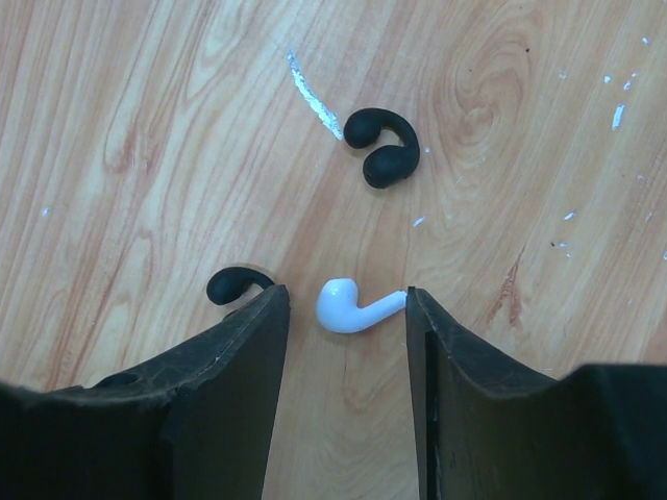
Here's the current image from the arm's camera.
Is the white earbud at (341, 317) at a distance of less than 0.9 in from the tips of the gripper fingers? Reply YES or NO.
YES
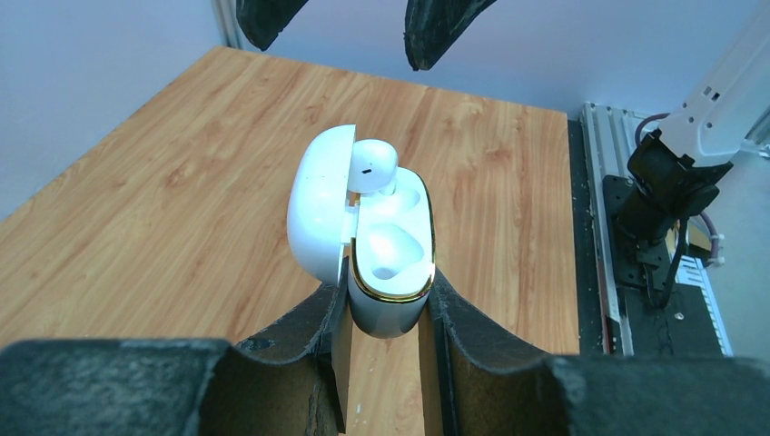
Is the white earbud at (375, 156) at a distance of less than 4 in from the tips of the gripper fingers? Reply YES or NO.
YES
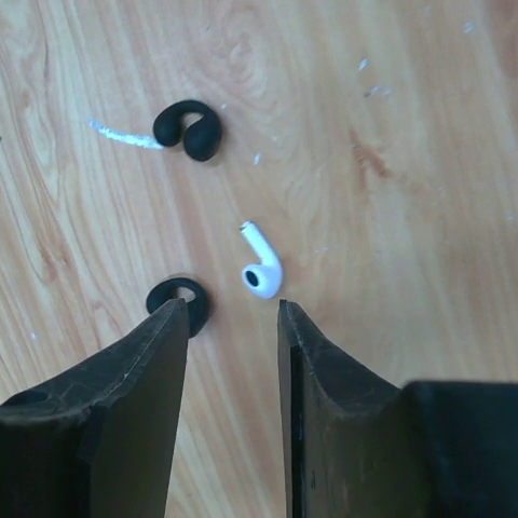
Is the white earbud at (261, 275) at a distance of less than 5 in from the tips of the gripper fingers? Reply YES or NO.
YES
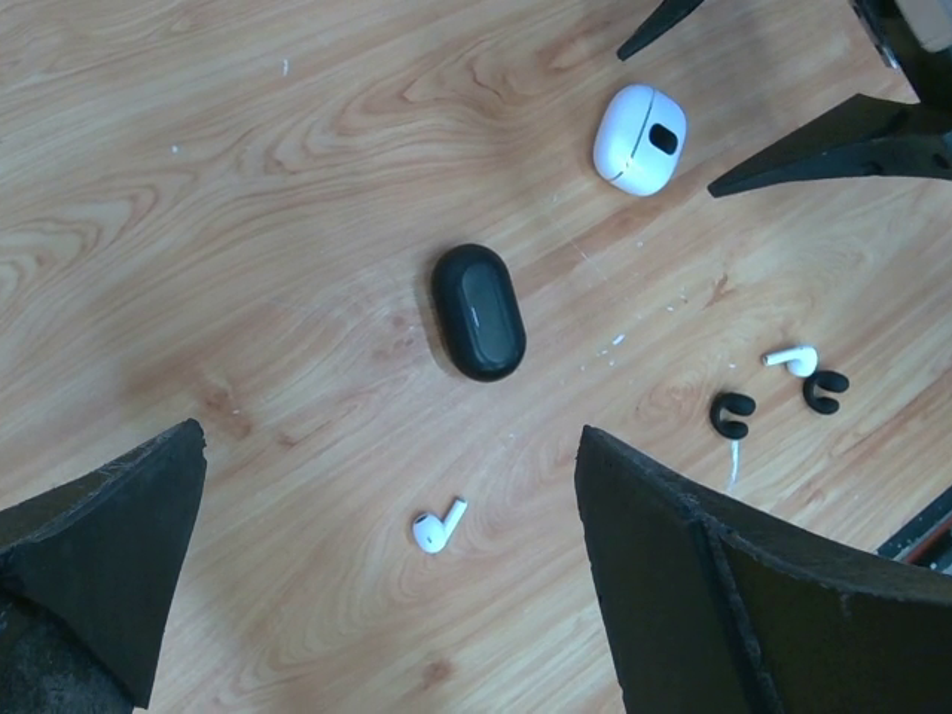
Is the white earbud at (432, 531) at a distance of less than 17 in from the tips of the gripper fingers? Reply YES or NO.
YES
